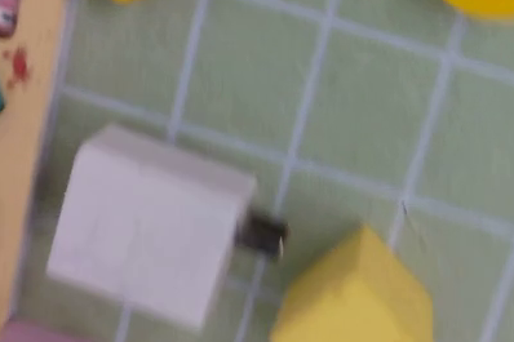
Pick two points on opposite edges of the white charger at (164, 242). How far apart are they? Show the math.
Real span ≈ 5.1 cm
Endpoints: (139, 309), (197, 155)
Span in pixels = √((197 - 139)² + (309 - 155)²) = 165 px
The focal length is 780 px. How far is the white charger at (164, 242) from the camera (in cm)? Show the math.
Depth = focal length × real span / span in pixels = 780 × 5.1 / 165 = 24.1 cm
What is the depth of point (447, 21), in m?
0.24
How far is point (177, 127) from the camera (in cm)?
25.4
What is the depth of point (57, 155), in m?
0.26
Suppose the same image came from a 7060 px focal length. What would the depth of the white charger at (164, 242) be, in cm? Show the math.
Depth = focal length × real span / span in pixels = 7060 × 5.1 / 165 = 218.2 cm
